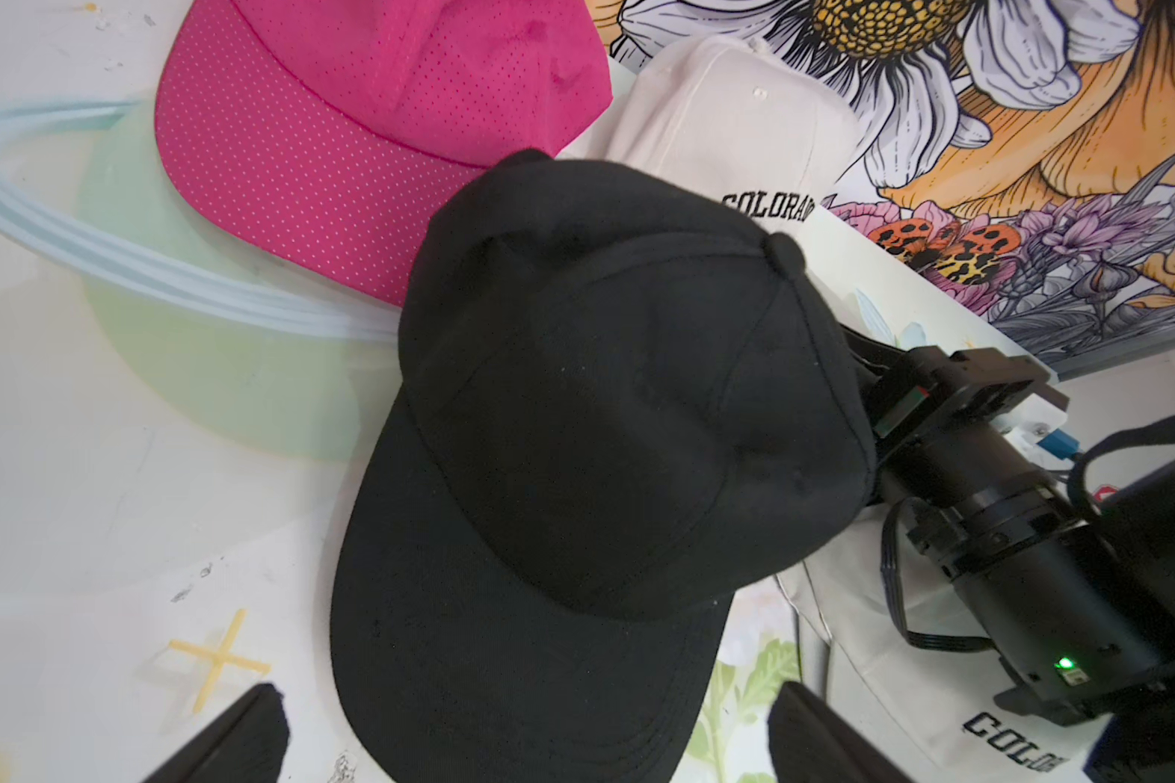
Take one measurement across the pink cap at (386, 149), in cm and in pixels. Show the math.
Real span ≈ 19.2 cm
Opposite edges: (159, 149), (560, 149)
Apparent span = 560 - 159 = 401 px
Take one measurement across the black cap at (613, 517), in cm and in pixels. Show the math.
Real span ≈ 15.7 cm
Opposite edges: (372, 456), (794, 563)
Apparent span = √((794 - 372)² + (563 - 456)²) = 435 px
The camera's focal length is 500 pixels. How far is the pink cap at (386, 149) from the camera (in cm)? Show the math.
Distance = focal length × real span / apparent span = 500 × 19.2 / 401 = 23.9 cm
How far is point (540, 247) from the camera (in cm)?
15.1
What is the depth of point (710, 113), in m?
0.287
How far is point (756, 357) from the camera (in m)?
0.164
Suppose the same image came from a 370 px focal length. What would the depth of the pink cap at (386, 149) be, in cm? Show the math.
Distance = focal length × real span / apparent span = 370 × 19.2 / 401 = 17.7 cm
